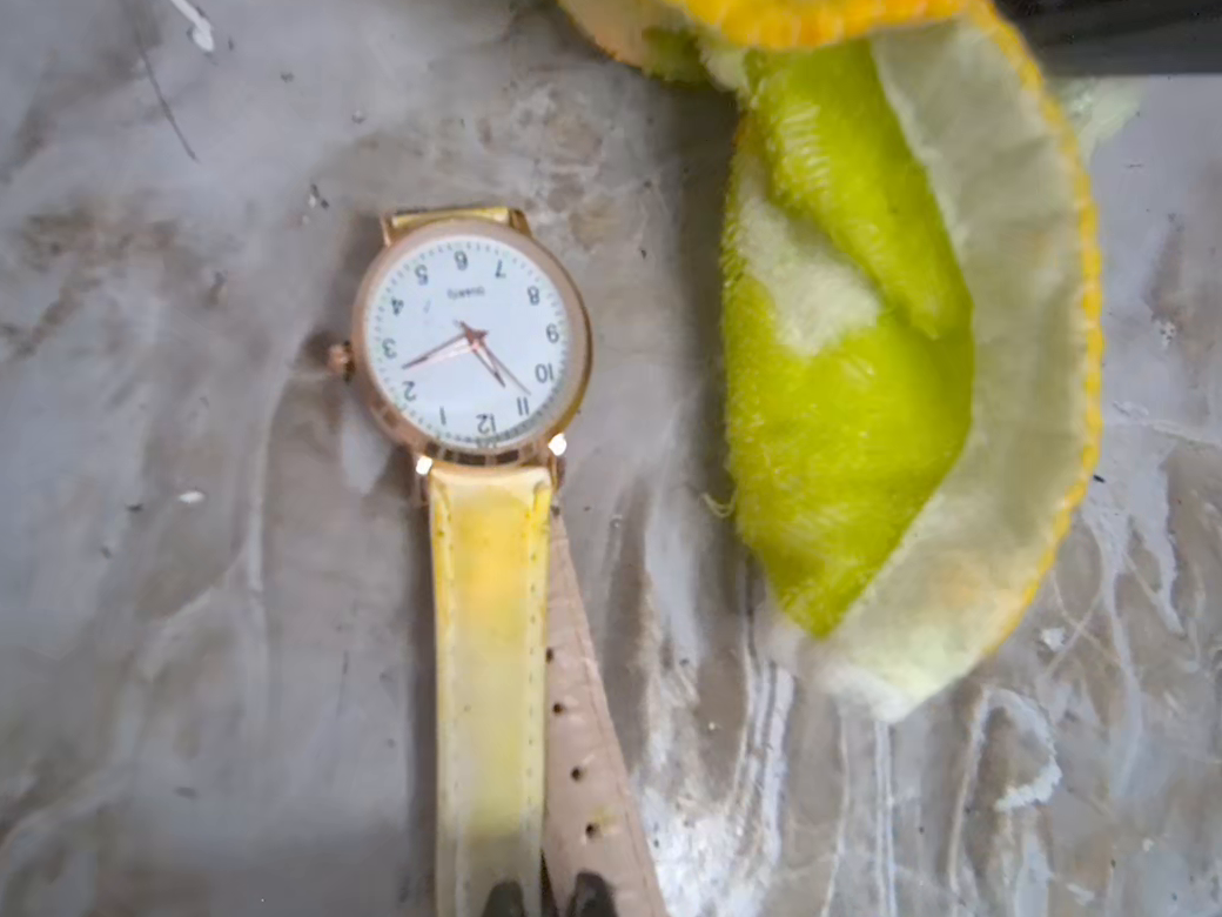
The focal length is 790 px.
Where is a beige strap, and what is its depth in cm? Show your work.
Position in the image: (598, 837)
Edge pixels: (547, 857), (643, 831)
Size in the image = sqrt((643 - 547)^2 + (857 - 831)^2) = 99 px
Physical size ≈ 1.2 cm
Distance = focal length * physical size / size in the image = 790 * 1.2 / 99 = 9.6 cm
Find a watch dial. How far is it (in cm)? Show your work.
Position in the image: (472, 337)
Edge pixels: (373, 293), (567, 389)
Size in the image = sqrt((567 - 373)^2 + (389 - 293)^2) = 216 px
Physical size ≈ 2.6 cm
Distance = focal length * physical size / size in the image = 790 * 2.6 / 216 = 9.5 cm
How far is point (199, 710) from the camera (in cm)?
9.0
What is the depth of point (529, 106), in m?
0.12
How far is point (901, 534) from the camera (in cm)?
10.0
